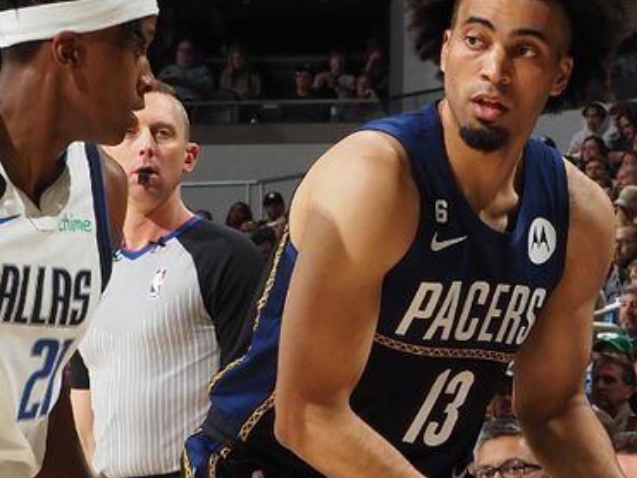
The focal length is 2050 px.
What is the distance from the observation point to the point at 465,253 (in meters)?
4.12

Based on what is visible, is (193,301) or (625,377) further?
(625,377)

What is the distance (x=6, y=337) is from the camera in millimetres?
3987

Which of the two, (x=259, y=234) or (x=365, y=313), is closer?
(x=365, y=313)

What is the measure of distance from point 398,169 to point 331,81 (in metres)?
20.5

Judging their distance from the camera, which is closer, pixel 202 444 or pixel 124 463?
pixel 202 444

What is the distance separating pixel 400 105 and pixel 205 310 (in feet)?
57.4

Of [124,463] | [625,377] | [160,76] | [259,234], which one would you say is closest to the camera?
[124,463]

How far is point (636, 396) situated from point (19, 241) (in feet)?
19.0

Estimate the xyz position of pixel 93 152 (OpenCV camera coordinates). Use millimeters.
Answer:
(-476, -184, 4334)

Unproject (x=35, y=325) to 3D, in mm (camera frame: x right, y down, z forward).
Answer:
(-557, 171, 4025)

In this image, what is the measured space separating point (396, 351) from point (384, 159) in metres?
0.39

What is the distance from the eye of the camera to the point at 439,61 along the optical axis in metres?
4.45

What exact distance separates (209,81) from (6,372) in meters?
20.9

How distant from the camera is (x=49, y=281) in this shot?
4.04 m

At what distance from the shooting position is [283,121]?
23.5m

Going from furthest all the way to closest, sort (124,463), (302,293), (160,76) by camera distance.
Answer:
(160,76)
(124,463)
(302,293)

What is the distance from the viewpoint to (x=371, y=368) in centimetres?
414

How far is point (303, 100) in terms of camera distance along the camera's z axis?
23650mm

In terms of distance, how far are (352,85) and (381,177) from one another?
20.1m

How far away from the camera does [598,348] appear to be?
9.81 metres

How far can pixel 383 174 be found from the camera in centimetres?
402

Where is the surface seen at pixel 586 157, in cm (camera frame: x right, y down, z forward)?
(222, -68, 1704)
